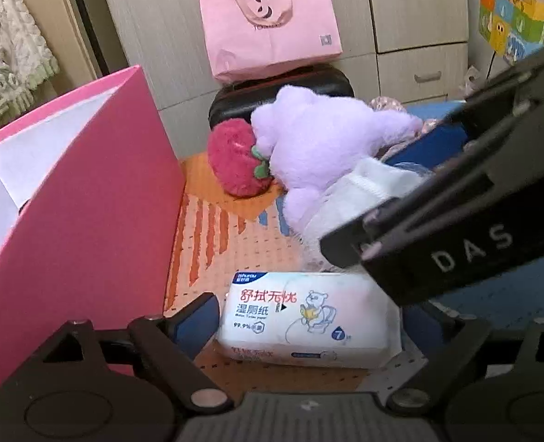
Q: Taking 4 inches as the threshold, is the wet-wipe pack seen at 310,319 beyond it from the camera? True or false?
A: True.
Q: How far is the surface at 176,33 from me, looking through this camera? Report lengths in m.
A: It's about 0.813 meters away.
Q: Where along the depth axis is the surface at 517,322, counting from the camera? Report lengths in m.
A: The depth is 0.133 meters.
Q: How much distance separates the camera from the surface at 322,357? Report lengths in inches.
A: The depth is 5.5 inches.
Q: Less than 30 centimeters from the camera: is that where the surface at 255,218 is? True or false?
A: True.
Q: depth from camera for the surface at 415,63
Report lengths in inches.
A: Close to 37.2 inches.
